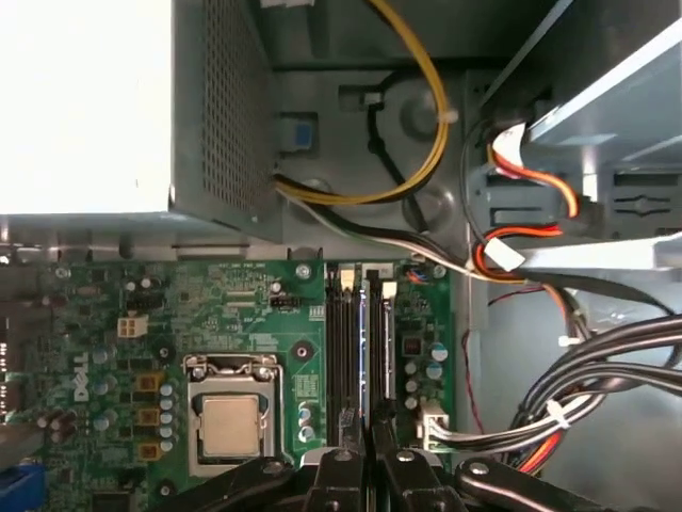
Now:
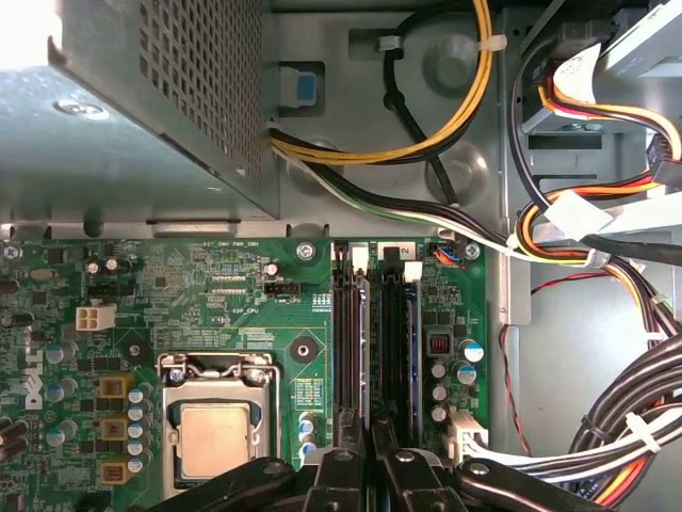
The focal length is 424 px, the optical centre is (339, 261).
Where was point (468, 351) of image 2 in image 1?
[435, 352]
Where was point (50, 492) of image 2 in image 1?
[95, 468]
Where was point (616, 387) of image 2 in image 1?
[543, 380]
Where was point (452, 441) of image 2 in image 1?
[420, 423]
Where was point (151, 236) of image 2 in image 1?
[175, 258]
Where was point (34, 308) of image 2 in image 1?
[81, 318]
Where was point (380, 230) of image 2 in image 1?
[364, 253]
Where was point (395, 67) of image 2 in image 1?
[377, 118]
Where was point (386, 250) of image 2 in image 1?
[368, 271]
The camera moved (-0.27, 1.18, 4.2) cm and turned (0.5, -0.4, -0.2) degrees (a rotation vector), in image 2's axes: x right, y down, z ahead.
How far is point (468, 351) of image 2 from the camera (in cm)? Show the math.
Same point in image 1: (435, 352)
Lens distortion: small
Corrected for the turn = (435, 352) rotated by (-0.5, 0.4, 0.2) degrees = (438, 356)
Parallax in x = 438 - 468 = -30 px
Pixels from centre = 438 - 339 = 99 px
Depth = (focal length × move right - pixels from centre × move ahead) / parallax = (424 × (-0.27) - 99 × 4.2) / (-30) = (-114.48 - 415.8) / (-30) = -530.28 / (-30) = 17.7 cm
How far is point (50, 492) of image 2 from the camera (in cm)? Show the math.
Same point in image 1: (95, 468)
Lens distortion: small
Corrected for the turn = (95, 468) rotated by (-0.5, 0.4, 0.2) degrees = (97, 471)
Parallax in x = 97 - 50 = 47 px
Pixels from centre = 97 - 339 = -242 px
Depth = (focal length × move right - pixels from centre × move ahead) / parallax = (424 × (-0.27) - (-242) × 4.2) / 47 = (-114.48 - (-1016.4)) / 47 = 901.92 / 47 = 19.2 cm
